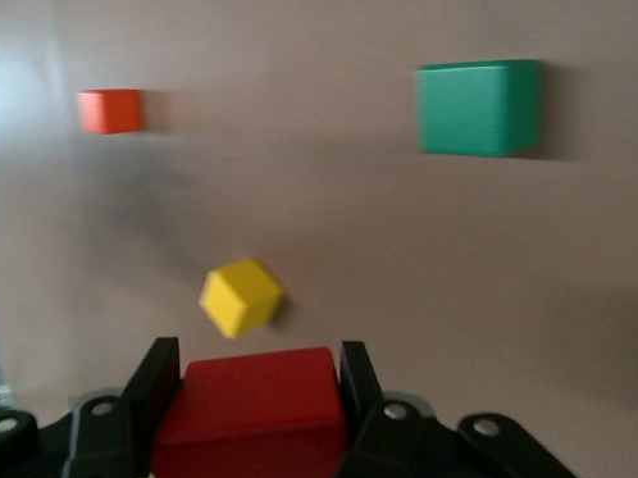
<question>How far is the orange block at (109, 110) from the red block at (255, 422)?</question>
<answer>They're about 51.8 cm apart.</answer>
